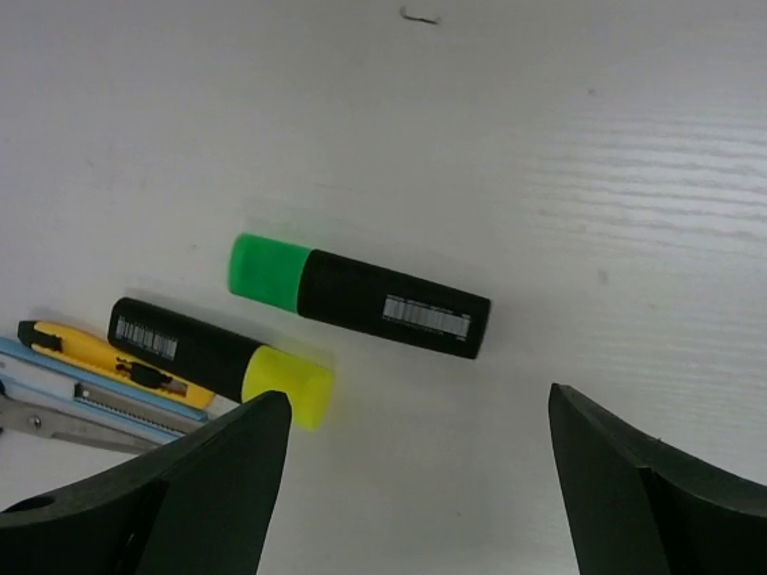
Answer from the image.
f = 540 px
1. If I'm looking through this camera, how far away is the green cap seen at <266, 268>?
211 mm
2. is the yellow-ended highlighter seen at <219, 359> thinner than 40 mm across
yes
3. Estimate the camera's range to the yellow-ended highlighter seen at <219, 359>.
220 mm
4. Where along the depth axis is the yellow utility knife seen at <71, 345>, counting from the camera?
246 mm
